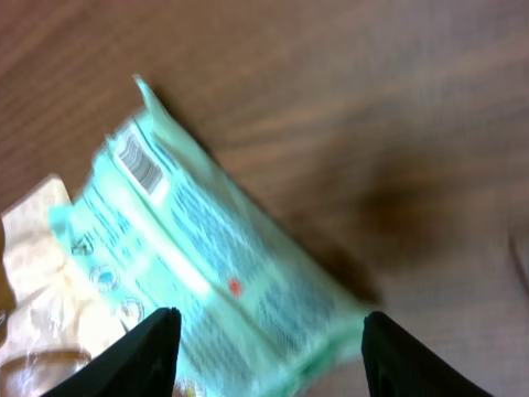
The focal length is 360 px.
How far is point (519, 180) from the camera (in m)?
0.11
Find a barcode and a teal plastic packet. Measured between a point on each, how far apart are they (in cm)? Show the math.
Barcode: pixel (146, 170), depth ≈ 13.3 cm
Teal plastic packet: pixel (172, 242), depth ≈ 13.2 cm
Difference in the image plane ≈ 2.8 cm
Depth difference = 13.3 - 13.2 = 0.1 cm
Straight-line distance = sqrt(difference in the image plane^2 + depth difference^2) = sqrt(2.8^2 + 0.1^2) = 2.8 cm
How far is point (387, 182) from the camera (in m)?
0.13
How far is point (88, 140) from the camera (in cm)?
16.5
